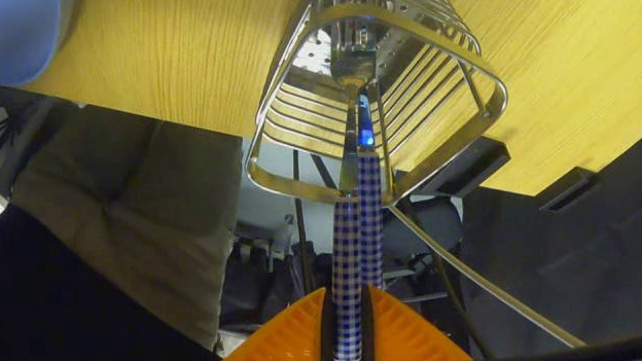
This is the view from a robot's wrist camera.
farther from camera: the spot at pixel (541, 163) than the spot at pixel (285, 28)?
Yes.
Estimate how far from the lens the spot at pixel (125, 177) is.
Depth: 39.6cm.
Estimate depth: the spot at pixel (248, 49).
About 20.1cm from the camera.
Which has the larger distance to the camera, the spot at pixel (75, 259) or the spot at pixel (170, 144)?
The spot at pixel (170, 144) is the farther one.
